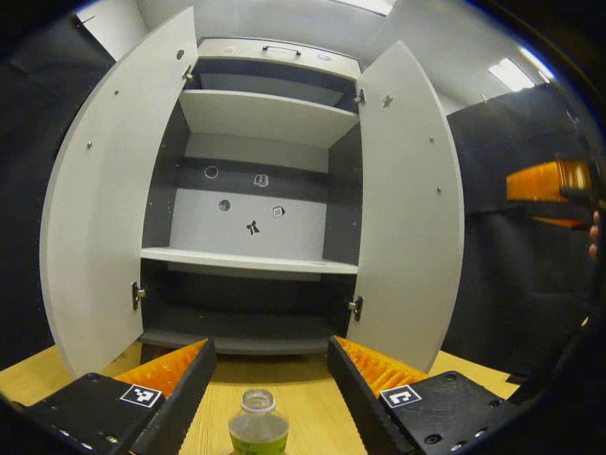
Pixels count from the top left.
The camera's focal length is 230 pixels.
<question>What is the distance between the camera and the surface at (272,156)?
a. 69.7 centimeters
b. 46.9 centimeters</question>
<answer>a.</answer>
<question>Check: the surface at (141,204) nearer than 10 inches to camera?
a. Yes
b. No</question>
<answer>b.</answer>
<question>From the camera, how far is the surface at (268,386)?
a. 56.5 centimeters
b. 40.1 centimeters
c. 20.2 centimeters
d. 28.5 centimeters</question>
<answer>b.</answer>
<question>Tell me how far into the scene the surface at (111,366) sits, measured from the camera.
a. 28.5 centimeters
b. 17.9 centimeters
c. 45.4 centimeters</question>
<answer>a.</answer>
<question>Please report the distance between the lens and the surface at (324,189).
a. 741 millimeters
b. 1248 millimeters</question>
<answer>a.</answer>
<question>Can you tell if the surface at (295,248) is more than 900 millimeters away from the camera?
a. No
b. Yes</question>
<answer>a.</answer>
